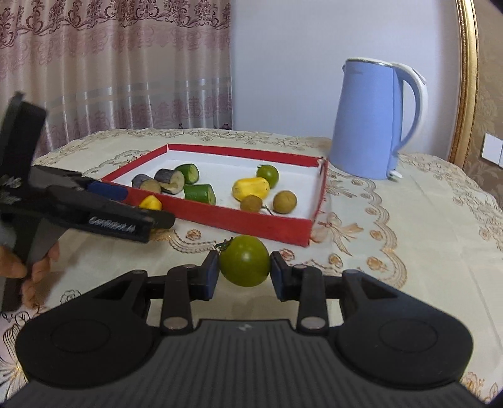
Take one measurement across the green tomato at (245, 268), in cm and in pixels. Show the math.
Physical size ≈ 3.2 cm
Opposite edges: (238, 236), (250, 287)
Size in the image = sqrt((250 - 238)^2 + (287 - 236)^2) = 52 px
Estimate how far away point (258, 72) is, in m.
1.189
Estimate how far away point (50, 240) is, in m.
0.147
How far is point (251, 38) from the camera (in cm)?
111.5
